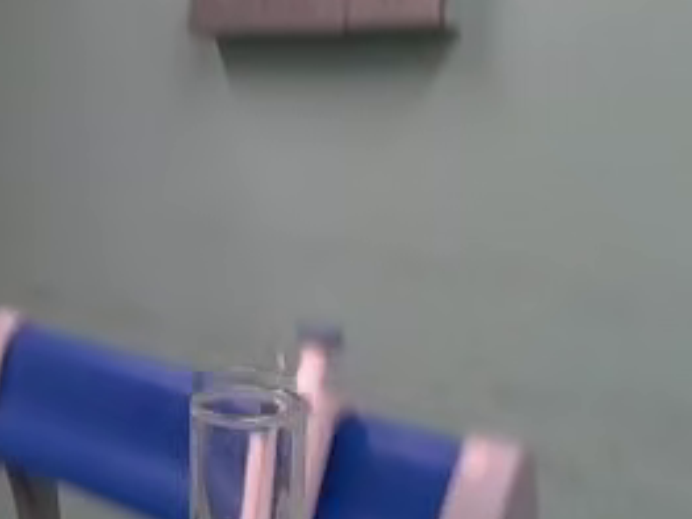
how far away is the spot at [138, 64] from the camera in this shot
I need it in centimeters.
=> That's 104.3 centimeters.
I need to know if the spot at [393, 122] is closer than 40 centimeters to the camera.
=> No
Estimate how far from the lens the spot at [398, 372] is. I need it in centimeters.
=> Around 87.4 centimeters.
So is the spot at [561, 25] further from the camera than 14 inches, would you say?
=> Yes
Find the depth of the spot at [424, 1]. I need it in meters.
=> Approximately 0.814 meters.
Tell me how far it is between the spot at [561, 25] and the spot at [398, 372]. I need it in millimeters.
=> Roughly 300 millimeters.
